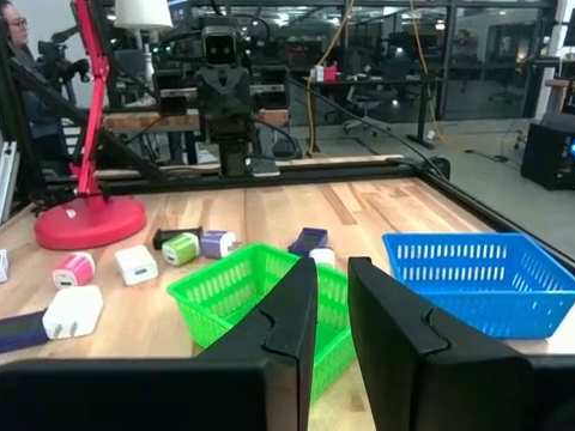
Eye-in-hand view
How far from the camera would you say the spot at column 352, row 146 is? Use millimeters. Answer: 4144 millimeters.
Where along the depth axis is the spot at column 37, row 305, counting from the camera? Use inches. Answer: Looks like 16.3 inches.
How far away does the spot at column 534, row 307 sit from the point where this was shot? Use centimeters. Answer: The camera is 31.3 centimeters from the spot at column 534, row 307.
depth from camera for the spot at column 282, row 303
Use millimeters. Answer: It's roughly 77 millimeters from the lens.
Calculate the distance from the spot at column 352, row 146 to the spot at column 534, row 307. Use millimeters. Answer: I'd say 3947 millimeters.
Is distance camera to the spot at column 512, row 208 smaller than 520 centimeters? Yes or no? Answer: yes
